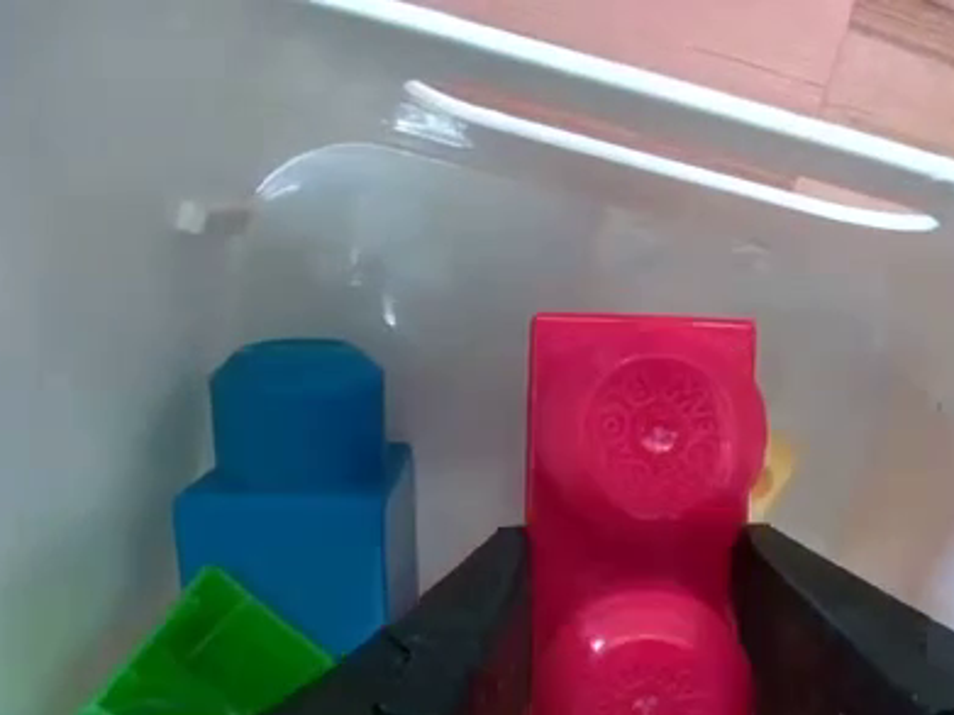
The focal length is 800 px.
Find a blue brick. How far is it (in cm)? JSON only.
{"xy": [296, 499], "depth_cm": 11.5}
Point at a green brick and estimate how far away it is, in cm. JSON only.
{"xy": [198, 660], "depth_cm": 11.0}
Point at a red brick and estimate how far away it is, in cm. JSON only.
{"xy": [638, 538], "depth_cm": 9.7}
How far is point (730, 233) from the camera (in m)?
0.145
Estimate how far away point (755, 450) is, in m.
0.096
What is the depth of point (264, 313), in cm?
14.2
